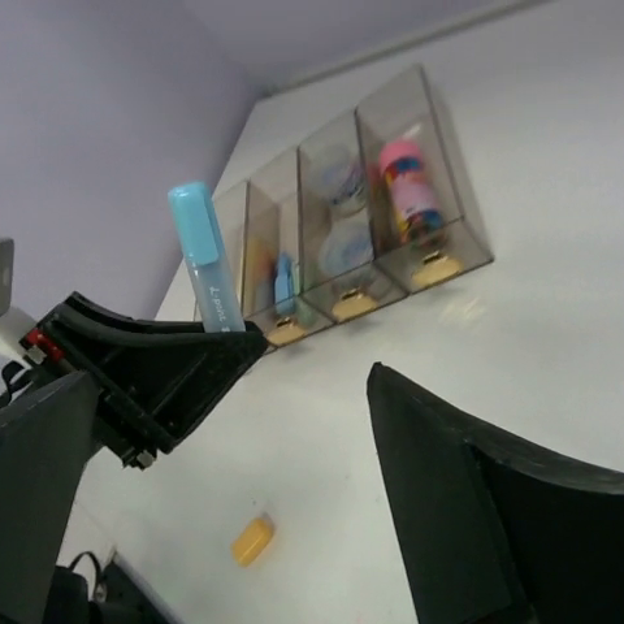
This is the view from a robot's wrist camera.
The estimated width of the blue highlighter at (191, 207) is 0.022 meters.
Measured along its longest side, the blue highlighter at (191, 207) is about 0.084 meters.
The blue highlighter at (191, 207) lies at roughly 0.276 meters from the camera.
